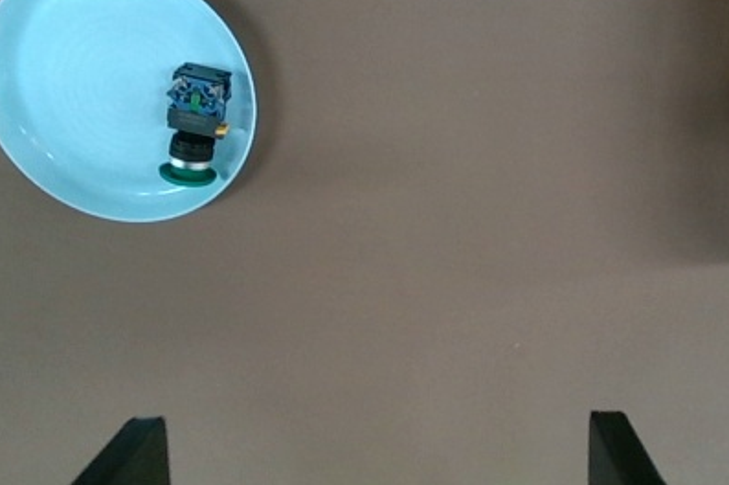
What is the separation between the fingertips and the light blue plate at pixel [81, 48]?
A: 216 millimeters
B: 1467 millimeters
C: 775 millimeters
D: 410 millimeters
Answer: D
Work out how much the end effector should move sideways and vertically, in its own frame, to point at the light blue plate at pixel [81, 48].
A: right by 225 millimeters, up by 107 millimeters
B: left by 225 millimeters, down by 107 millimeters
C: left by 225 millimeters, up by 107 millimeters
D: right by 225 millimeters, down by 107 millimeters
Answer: C
